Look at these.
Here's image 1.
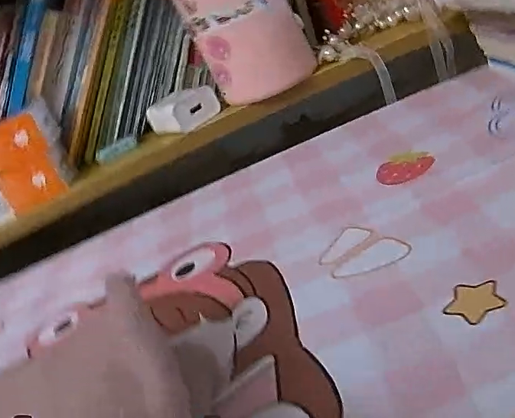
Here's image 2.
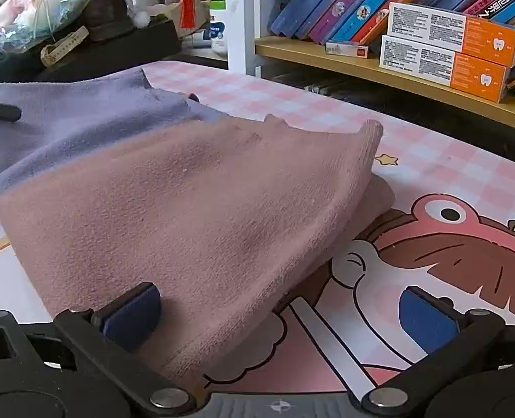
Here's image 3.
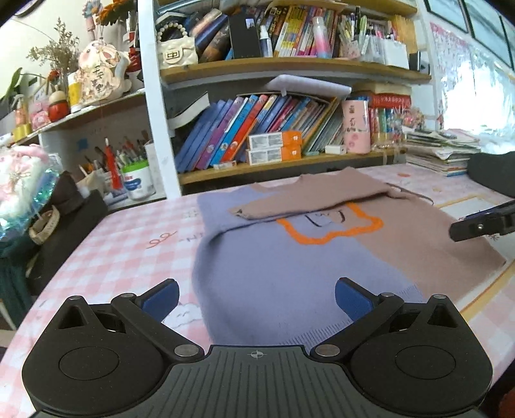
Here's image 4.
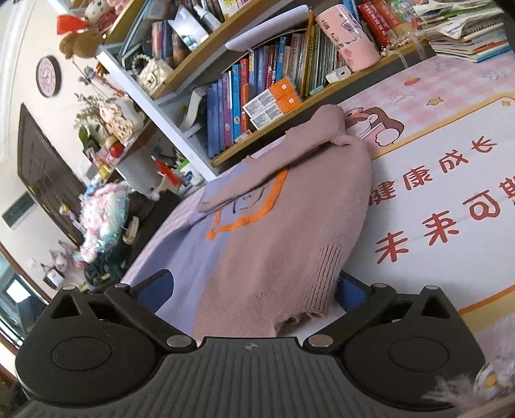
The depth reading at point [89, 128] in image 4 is 1.131m.
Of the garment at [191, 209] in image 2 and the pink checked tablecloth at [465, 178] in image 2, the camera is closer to the garment.
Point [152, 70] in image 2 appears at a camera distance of 0.564m.
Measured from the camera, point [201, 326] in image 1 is 0.277m away.
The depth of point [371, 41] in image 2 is 0.428m.
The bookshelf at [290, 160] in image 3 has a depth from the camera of 0.638m.
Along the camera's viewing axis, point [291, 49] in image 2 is 0.470m out.
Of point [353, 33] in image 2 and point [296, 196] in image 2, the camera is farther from point [353, 33] in image 2.
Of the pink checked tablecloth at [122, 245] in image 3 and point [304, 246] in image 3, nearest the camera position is point [304, 246] in image 3.
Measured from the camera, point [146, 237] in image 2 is 0.145m away.
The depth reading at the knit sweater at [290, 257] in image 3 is 0.274m.
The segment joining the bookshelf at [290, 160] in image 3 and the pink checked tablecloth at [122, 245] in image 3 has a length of 0.467m.
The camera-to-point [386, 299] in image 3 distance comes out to 0.086m.
